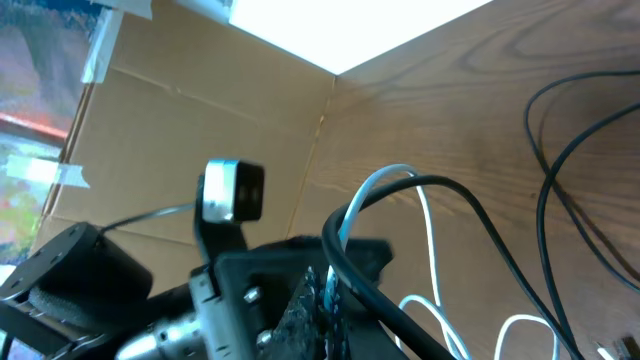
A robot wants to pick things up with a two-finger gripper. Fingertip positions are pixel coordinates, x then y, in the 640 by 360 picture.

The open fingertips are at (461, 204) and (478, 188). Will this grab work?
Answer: Yes

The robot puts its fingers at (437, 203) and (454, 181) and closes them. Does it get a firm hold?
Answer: No

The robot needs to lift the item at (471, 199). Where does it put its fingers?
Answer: [[474, 218], [491, 202]]

